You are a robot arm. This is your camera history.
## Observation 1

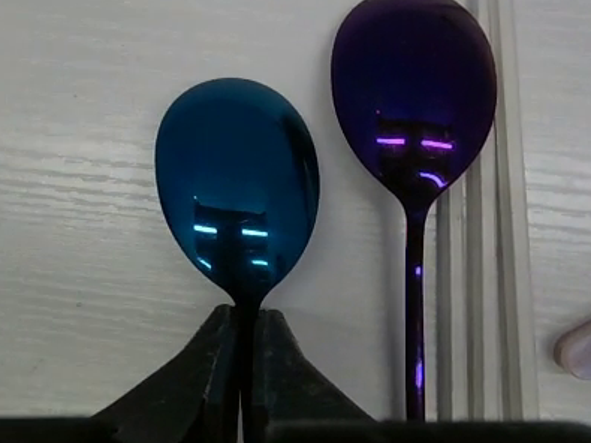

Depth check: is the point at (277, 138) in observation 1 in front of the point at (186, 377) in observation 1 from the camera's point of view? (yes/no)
No
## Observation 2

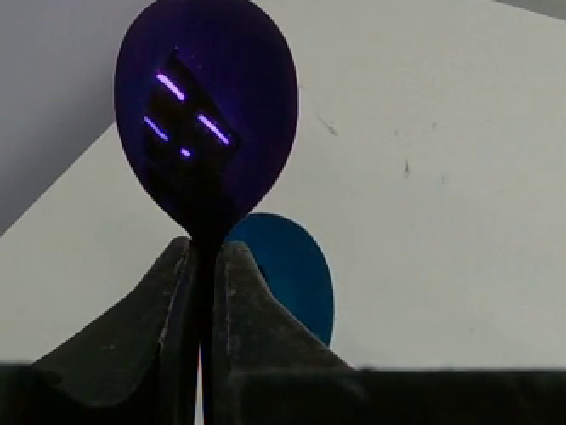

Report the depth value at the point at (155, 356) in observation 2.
Close to 8.2 cm.
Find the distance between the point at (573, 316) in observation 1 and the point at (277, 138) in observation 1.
approx 8.7 cm
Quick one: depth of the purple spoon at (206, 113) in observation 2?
Its depth is about 12.7 cm.
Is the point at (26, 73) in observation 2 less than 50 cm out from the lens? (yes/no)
Yes
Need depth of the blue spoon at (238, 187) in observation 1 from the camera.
Maybe 13.2 cm.
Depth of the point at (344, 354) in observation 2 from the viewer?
Approximately 30.5 cm.
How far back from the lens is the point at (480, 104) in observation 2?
37.2 cm from the camera.
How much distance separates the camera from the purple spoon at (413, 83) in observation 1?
13.5 cm from the camera.
